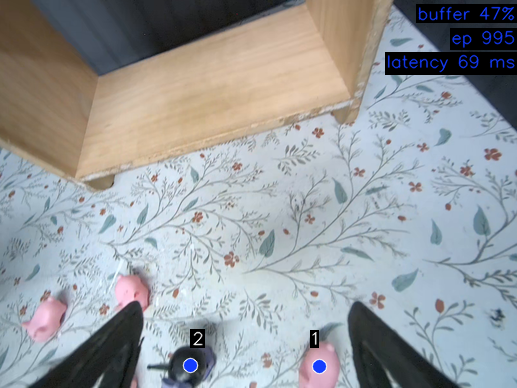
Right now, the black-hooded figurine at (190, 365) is 160 mm from the gripper tips.
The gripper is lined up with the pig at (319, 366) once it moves 67 mm right and 132 mm down.
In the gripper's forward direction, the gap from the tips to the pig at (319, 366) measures 44 mm.
